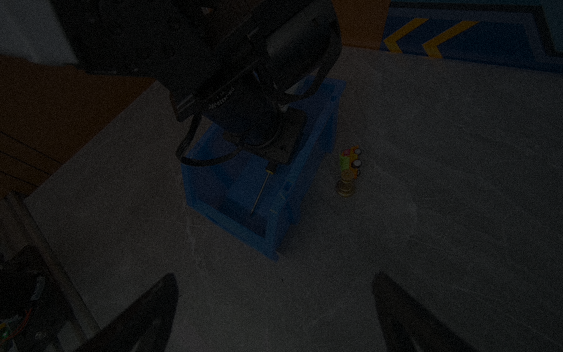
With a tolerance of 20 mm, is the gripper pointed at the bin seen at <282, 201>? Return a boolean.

False

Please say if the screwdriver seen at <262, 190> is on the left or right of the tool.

Left.

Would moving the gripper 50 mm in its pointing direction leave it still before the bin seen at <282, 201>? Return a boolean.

True

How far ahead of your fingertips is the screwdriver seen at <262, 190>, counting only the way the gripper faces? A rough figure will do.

230 mm.

